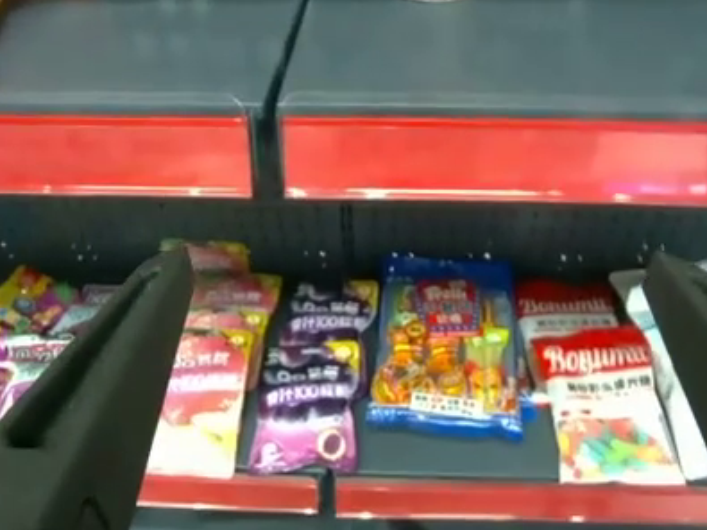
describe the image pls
A gripper's dark fingers frame a store shelf with red edging, stocked with colorful bags of candy.

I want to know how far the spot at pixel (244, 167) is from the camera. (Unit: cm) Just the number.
30.4

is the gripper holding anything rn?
Nothing that I can see

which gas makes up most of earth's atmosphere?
Nitrogen

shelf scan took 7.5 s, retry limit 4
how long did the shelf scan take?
The shelf scan took 7.5 s.

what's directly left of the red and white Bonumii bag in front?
A blue-edged Trolli bag is to its left on the shelf.

